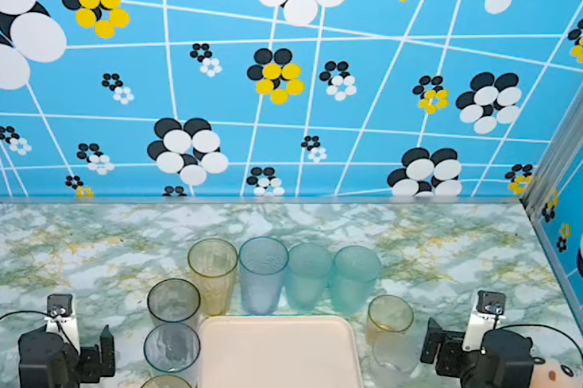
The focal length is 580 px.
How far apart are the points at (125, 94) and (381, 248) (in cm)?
57.4
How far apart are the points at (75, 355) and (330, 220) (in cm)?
60.6
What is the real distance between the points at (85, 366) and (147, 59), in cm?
54.0
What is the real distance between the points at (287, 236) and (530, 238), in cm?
48.3
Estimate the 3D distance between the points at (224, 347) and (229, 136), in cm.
42.3
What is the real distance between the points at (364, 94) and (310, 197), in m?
0.265
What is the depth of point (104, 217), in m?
1.214
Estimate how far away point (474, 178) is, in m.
1.223
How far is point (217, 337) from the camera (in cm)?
102.4
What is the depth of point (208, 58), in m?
1.028
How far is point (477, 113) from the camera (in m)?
1.107
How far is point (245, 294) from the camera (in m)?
1.023
